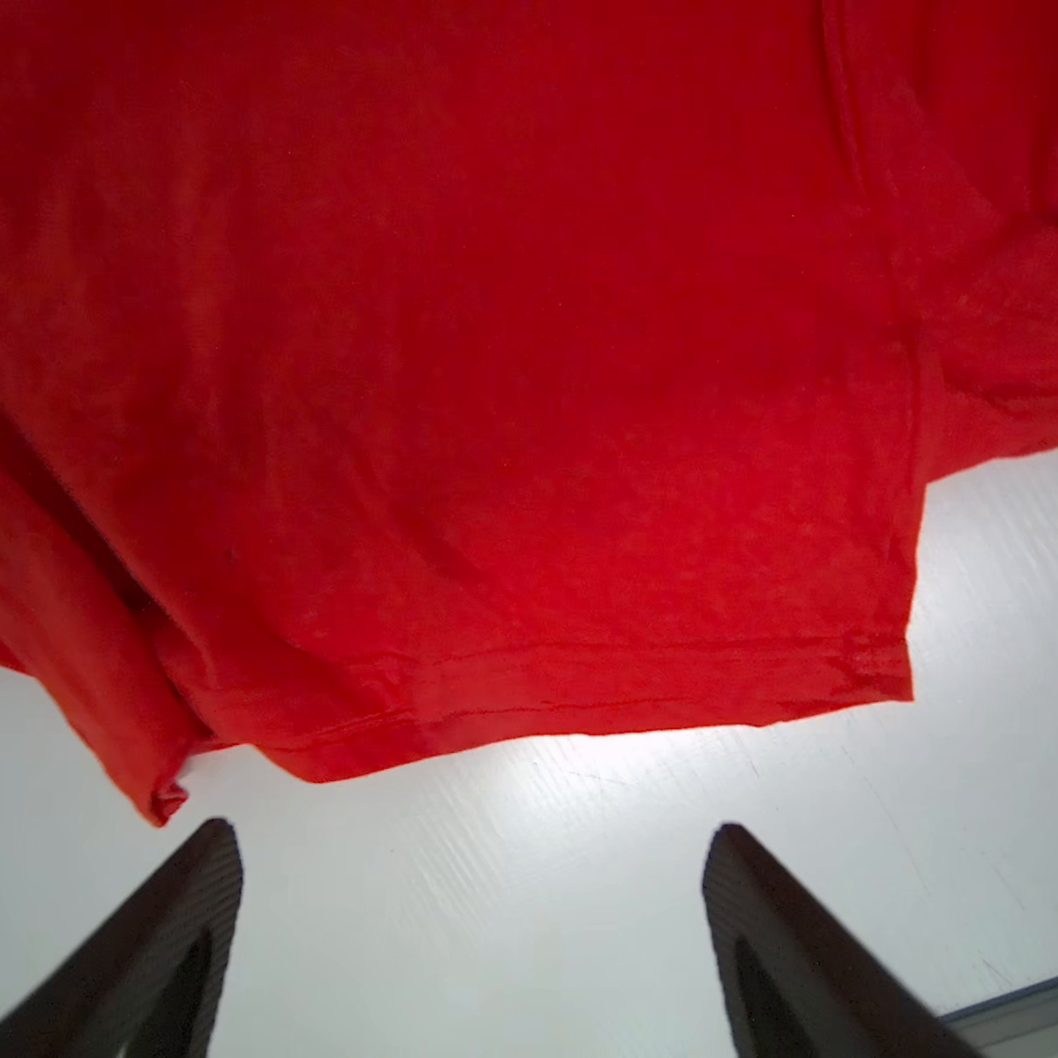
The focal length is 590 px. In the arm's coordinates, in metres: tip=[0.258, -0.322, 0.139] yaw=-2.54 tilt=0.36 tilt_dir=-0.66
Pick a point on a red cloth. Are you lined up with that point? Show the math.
Red cloth: at (375, 380)
Where the gripper would land: (492, 639)
Offset right in the picture ≈ -0.038 m
Offset up in the picture ≈ 0.082 m
Picture right, in the arm's axes = (cos(yaw), sin(yaw)) = (cos(-2.54), sin(-2.54)) = (-0.824, -0.566)
Picture up, in the arm's axes = (-sin(yaw), cos(yaw)) = (0.566, -0.824)
Move = offset right * picture right + offset up * picture up = -0.038 * (-0.824, -0.566) + 0.082 * (0.566, -0.824) = (0.078, -0.046) m
New position = tip + move = (0.258, -0.322) + (0.078, -0.046) = (0.336, -0.368) m
Distance to move = sqrt(0.078^2 + (-0.046)^2) = 0.091 m
Lined up (within 0.02 m)? 0.091 >= 0.02, so no
